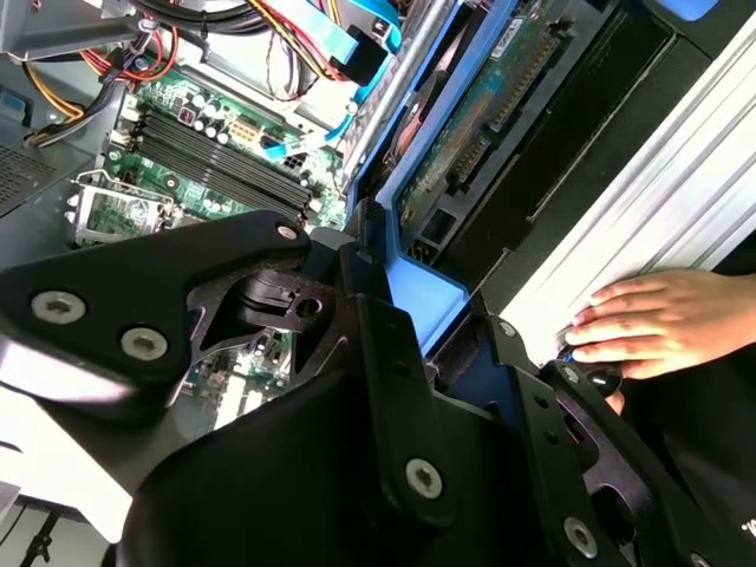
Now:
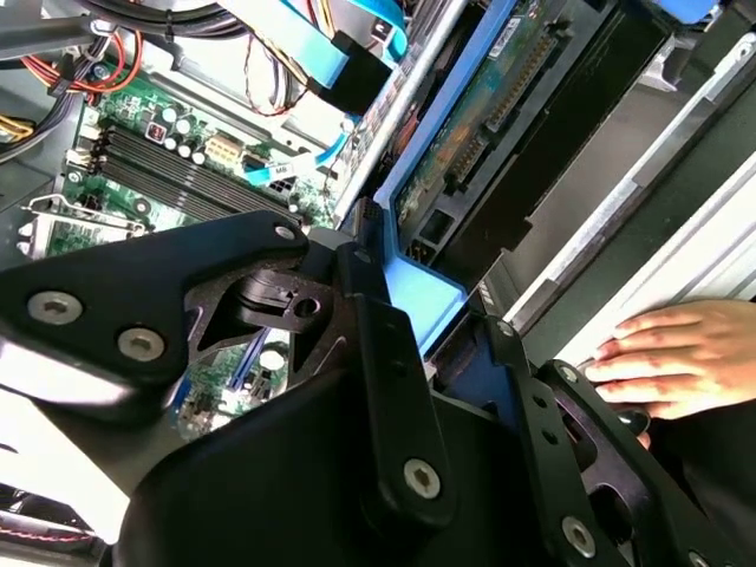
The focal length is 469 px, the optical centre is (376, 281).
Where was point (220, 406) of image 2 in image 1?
[235, 368]
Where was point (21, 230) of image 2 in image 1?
[69, 201]
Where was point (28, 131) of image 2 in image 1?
[80, 113]
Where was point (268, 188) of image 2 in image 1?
[282, 165]
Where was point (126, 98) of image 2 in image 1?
[162, 87]
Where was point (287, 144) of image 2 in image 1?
[299, 127]
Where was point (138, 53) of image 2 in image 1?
[174, 48]
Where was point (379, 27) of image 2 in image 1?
[378, 25]
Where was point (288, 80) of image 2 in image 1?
[301, 71]
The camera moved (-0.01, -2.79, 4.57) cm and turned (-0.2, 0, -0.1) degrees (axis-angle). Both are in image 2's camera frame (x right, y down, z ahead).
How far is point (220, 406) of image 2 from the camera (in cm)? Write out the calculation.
Match in image 1: (235, 368)
Lens distortion: small
Corrected for the turn = (235, 368) rotated by (0.2, 0, 0.1) degrees = (235, 366)
Disparity in y = 366 - 406 = -40 px
Pixels from centre = 366 - 281 = 85 px
Depth = (focal length × move down - pixels from centre × move ahead) / disparity = (469 × (-2.79) - 85 × 4.57) / (-40) = (-1308.51 - 388.45) / (-40) = -1696.96 / (-40) = 42.4 cm
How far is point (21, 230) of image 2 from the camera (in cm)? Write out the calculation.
Match in image 1: (69, 201)
Lens distortion: small
Corrected for the turn = (69, 201) rotated by (0.2, 0, 0.1) degrees = (69, 199)
Disparity in x = 69 - 21 = 48 px
Pixels from centre = 69 - 376 = -307 px
Depth = (focal length × move right - pixels from centre × move ahead) / disparity = (469 × (-0.01) - (-307) × 4.57) / 48 = (-4.69 - (-1402.99)) / 48 = 1398.3 / 48 = 29.1 cm
